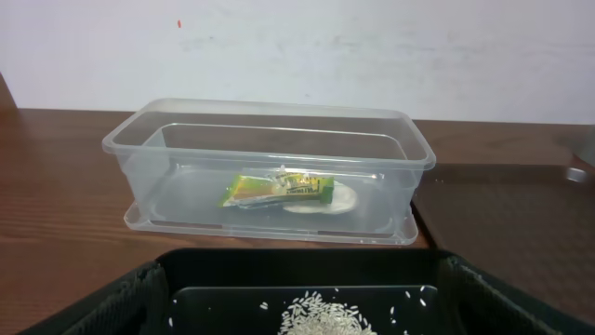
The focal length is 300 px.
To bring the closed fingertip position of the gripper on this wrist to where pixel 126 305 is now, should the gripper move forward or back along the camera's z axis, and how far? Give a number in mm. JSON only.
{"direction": "back", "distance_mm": 18}

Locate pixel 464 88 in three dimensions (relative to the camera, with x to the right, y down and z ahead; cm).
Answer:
(32.1, -15.4, 58.4)

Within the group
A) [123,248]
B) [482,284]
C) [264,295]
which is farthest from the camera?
[123,248]

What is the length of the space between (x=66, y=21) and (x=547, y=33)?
2.750 ft

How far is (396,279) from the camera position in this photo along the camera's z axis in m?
0.277

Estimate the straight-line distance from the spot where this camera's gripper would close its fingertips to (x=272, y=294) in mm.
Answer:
191

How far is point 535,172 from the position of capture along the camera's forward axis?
1.474 ft

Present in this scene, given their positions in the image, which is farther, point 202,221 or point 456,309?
point 202,221

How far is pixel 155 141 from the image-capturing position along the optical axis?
36.5cm

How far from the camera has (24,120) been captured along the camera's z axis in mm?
566

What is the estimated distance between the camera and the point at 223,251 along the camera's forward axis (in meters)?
0.259

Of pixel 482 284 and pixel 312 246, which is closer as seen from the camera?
pixel 482 284

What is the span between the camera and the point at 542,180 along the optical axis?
441mm

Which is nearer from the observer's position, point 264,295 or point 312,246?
point 264,295

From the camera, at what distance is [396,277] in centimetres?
27.7

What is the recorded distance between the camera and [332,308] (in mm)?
258

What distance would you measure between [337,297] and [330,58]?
0.419m

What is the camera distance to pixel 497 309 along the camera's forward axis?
64 mm

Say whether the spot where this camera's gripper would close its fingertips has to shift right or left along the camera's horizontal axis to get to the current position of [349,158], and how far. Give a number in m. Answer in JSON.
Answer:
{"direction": "right", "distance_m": 0.045}

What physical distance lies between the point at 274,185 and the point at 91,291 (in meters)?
0.189

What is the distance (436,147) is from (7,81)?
79.1 centimetres

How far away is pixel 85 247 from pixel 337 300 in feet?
0.853

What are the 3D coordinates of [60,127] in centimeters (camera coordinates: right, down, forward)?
(-43.4, -7.3, 54.3)

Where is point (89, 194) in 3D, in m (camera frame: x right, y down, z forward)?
(-0.269, 0.033, 0.383)

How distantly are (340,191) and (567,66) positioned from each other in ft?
1.902

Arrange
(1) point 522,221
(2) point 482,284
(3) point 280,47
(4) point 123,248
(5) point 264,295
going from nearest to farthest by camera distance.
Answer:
(2) point 482,284 < (5) point 264,295 < (4) point 123,248 < (1) point 522,221 < (3) point 280,47

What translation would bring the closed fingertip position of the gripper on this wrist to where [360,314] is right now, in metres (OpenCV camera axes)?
(0.052, 0.089, 0.158)
